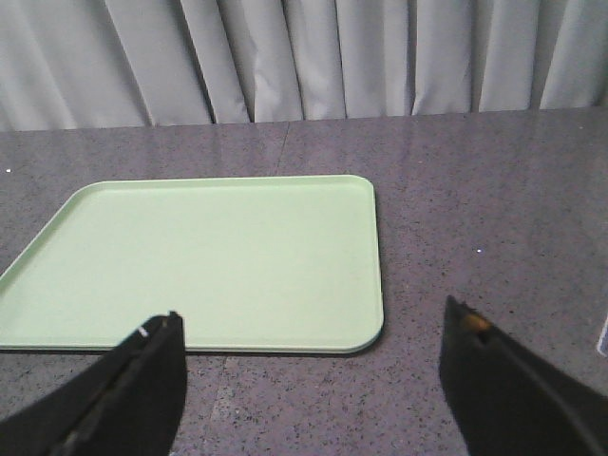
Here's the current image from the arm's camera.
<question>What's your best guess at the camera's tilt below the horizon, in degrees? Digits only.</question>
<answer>36</answer>
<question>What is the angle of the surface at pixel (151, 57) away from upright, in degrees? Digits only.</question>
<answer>3</answer>
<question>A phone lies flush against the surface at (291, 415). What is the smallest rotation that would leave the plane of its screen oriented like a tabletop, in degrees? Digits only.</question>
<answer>0</answer>
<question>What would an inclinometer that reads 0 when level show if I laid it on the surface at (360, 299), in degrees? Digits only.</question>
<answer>1</answer>
